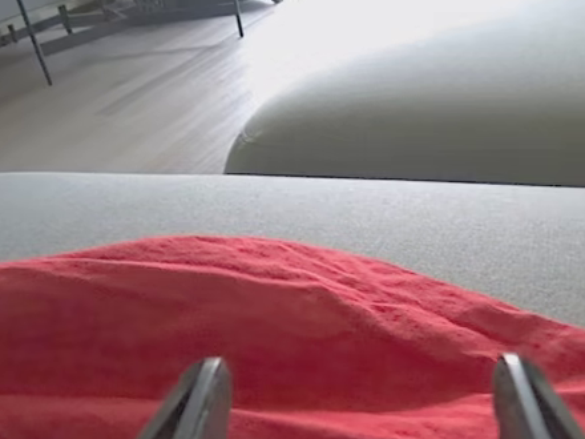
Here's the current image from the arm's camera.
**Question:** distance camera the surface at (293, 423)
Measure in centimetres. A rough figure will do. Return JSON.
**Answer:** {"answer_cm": 21}

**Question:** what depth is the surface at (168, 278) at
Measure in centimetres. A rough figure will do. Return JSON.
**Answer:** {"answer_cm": 27}

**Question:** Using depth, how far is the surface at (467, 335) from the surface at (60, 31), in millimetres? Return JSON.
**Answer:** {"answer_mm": 3320}

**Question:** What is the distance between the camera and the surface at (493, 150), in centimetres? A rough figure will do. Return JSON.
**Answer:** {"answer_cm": 59}

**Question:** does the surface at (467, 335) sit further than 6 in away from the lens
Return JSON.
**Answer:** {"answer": true}

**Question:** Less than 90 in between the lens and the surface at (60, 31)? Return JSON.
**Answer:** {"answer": false}

